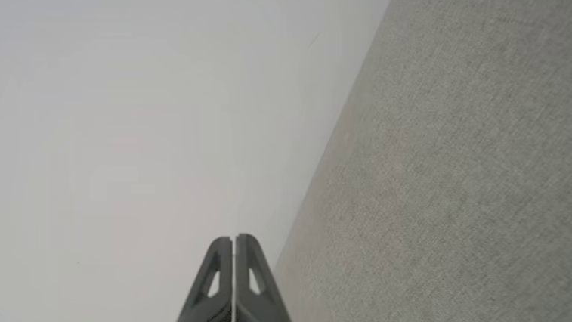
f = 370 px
What's the distance from my viewpoint to the point at (566, 208)? Answer: 0.164 metres
Is the point at (407, 5) set back farther from the camera than the point at (421, 252)? Answer: yes
Out of the point at (87, 224) and the point at (313, 230), which one is the farther away? Answer: the point at (87, 224)
Give me the depth of the point at (81, 98). Answer: 0.519 metres
The point at (53, 150) — depth? Answer: 0.528 metres
What is the direct line distance between the point at (81, 98) and the point at (421, 252)? Answer: 0.499 metres
Distance from the point at (313, 230) to the point at (53, 150)? Answer: 0.415 metres
